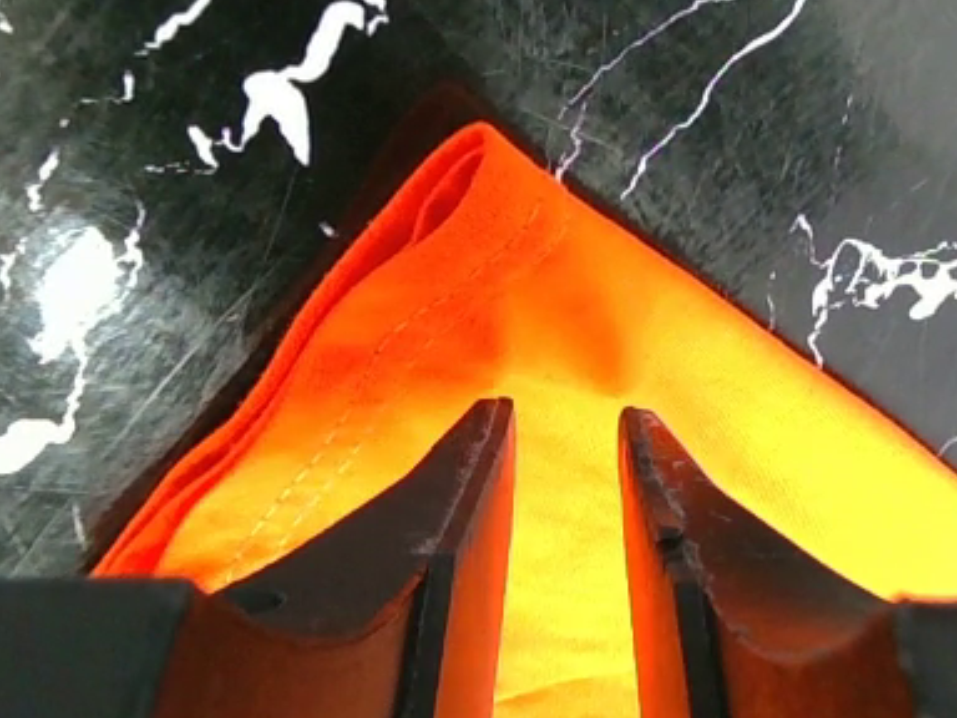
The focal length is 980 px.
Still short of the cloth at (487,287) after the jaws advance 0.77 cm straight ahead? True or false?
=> True
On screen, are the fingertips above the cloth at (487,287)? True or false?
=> False
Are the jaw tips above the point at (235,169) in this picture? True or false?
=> False
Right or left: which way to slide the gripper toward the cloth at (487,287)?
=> Left
